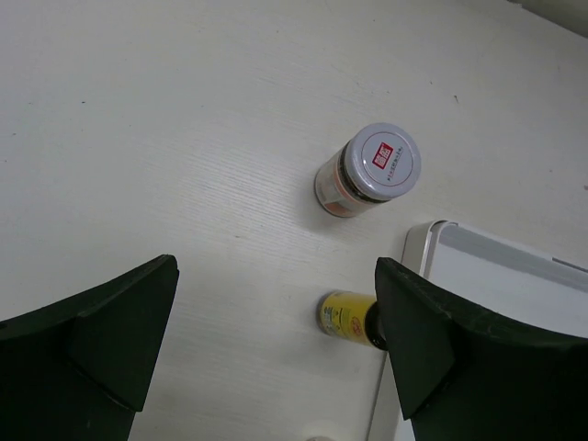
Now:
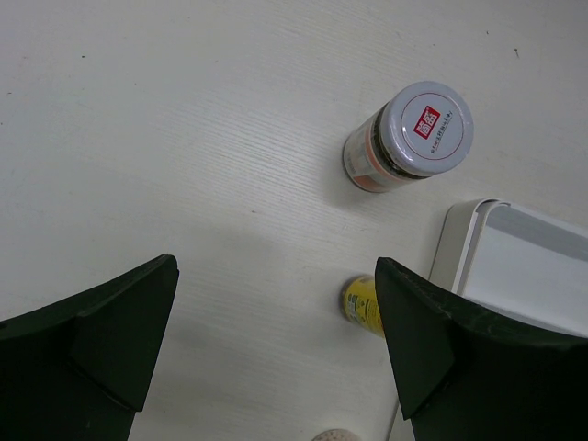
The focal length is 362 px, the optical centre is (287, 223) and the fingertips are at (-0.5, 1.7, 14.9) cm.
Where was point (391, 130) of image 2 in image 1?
[354, 162]
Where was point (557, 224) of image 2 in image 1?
[496, 239]
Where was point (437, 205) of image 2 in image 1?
[398, 227]
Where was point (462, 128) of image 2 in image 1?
[412, 159]
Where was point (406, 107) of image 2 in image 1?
[365, 144]
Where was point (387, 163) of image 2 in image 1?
[352, 190]
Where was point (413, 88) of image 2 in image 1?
[370, 128]
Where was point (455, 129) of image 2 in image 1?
[406, 160]
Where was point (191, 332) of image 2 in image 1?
[179, 348]
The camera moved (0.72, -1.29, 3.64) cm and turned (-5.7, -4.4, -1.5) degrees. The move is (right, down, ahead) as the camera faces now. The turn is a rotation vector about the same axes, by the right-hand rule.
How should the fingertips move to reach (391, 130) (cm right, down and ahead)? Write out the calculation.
Same point in image 1: (354, 162)
Lens distortion: small
Without the rotation = (354, 162) rotated by (5.7, 4.4, 1.5) degrees = (387, 125)
Parallax in y = 125 - 130 = -5 px, too small to triangulate
Depth ≈ 22.8 cm
Right of the camera = (x - centre x) · depth / focal length = (391 - 287) · 22.8 / 362 = 6.6 cm
Down from the camera = (y - centre y) · depth / focal length = (130 - 223) · 22.8 / 362 = -5.9 cm
Offset = (right, down, depth) - fingertips = (6.6, -5.9, 22.8) - (-0.5, 1.7, 14.9) = (7.1, -7.6, 7.9) cm
Between the fingers? no
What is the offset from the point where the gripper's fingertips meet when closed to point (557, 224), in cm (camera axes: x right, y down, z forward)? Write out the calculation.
Same point in image 1: (496, 239)
Lens distortion: small
Without the rotation = (496, 239) rotated by (5.7, 4.4, 1.5) degrees = (535, 209)
Parallax in x = 535 - 557 = -22 px
Pixels from centre = 535 - 287 = 248 px
Depth = (focal length · move right - pixels from centre · move ahead) / parallax = (362 · 0.72 - 248 · 3.64) / (-22) = (260.64 - 902.72) / (-22) = -642.08 / (-22) = 29.2 cm
Right of the camera ≈ 22.1 cm
Down from the camera ≈ 0.1 cm
Offset = (right, down, depth) - fingertips = (22.1, 0.1, 29.2) - (-0.5, 1.7, 14.9) = (22.6, -1.6, 14.3) cm
Between the fingers? no
